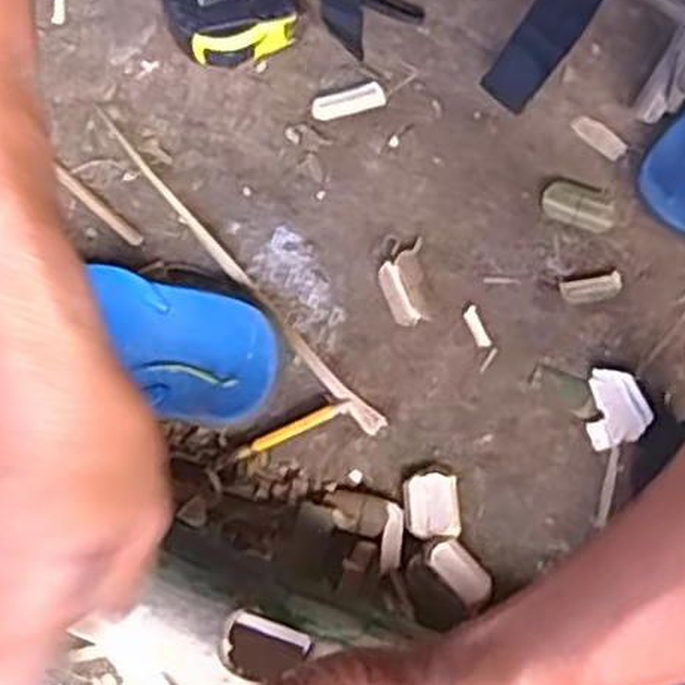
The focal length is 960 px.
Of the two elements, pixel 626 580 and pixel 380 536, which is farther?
pixel 380 536

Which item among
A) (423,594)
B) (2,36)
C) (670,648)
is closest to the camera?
(2,36)

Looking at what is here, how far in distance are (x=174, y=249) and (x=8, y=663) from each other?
364mm

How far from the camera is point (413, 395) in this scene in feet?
1.964

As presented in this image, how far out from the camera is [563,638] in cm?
32.1

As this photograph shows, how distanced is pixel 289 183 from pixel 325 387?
0.136 metres

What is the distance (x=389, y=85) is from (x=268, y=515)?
0.291 metres

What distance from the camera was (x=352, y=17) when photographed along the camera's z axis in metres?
0.593

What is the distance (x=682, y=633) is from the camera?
29.8 centimetres

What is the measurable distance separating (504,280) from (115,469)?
1.208 feet

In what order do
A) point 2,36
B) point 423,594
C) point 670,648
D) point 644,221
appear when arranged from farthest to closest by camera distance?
point 644,221 → point 423,594 → point 670,648 → point 2,36

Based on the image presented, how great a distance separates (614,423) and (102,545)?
37.4 cm

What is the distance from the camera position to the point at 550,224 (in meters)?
0.616

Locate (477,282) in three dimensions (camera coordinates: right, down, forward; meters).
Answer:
(0.086, -0.038, 0.612)

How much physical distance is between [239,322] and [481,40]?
25.4 cm

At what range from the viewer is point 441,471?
0.585m

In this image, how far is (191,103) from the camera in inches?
25.24

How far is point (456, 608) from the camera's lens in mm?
556

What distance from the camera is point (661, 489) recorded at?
1.034ft

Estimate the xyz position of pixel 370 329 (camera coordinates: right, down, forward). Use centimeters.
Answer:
(1.7, -0.8, 60.2)

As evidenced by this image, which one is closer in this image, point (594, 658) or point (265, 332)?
point (594, 658)

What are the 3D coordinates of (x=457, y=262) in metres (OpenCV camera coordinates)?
(0.074, -0.051, 0.615)

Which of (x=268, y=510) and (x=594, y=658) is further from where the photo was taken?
(x=268, y=510)
